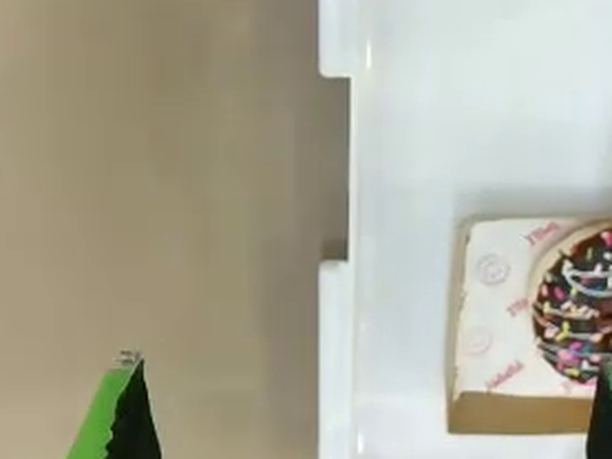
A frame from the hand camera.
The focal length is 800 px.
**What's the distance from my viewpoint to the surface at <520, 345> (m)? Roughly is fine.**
It's 0.45m away.

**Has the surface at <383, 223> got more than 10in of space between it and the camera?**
Yes.

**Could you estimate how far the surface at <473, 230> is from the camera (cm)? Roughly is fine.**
Somewhere near 42cm.

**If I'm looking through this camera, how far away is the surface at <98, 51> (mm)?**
I'd estimate 409mm.

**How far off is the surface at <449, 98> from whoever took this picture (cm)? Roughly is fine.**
Estimated at 40cm.

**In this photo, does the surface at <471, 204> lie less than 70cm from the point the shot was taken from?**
Yes.

